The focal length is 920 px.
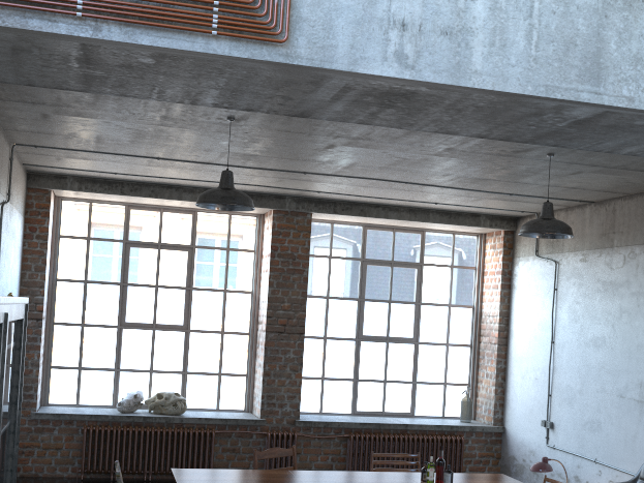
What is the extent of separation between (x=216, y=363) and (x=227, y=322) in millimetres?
615

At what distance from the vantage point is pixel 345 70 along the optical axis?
14.0 feet

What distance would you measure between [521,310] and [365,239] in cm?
253

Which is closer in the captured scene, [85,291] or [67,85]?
[67,85]

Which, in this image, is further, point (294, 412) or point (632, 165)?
point (294, 412)

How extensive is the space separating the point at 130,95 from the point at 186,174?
20.2ft

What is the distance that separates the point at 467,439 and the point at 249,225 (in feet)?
14.5

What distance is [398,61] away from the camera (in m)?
4.34

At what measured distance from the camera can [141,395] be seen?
40.9 feet

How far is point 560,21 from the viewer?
4.54 metres

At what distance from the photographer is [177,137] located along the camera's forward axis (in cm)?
879

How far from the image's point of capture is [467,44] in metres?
4.42

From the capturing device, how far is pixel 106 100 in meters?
7.42

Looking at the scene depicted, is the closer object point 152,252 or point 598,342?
point 598,342

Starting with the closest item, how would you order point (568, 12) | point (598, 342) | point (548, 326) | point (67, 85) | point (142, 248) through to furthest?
point (568, 12), point (67, 85), point (598, 342), point (548, 326), point (142, 248)

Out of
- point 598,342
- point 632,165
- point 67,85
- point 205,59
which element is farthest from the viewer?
point 598,342

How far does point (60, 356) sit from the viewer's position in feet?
41.5

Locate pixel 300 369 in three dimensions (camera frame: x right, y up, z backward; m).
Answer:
(-0.30, -1.77, -12.61)

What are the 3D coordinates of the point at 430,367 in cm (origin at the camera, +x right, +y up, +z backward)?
(166, -192, -1386)

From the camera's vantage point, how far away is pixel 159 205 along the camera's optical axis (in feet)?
42.7

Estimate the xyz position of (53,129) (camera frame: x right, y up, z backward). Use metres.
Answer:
(-2.55, 1.05, -8.84)

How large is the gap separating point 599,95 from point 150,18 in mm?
2192

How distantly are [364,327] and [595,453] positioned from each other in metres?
4.14
